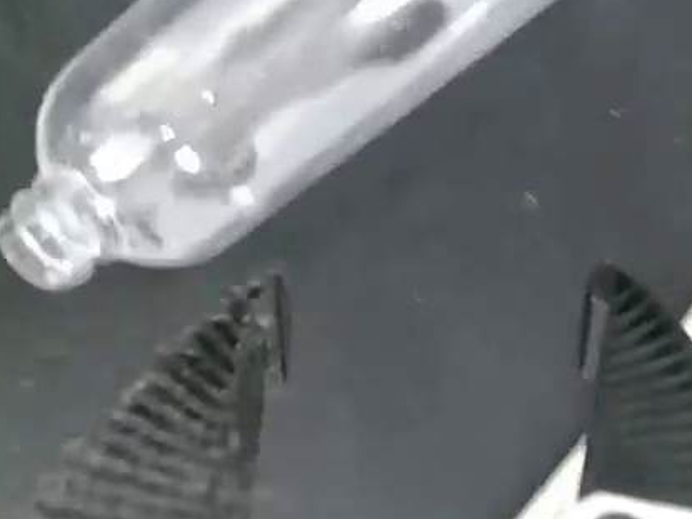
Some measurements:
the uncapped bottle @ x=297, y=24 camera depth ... 5.4 inches
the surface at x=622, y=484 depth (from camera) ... 3.4 inches
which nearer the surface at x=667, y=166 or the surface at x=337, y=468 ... The surface at x=667, y=166
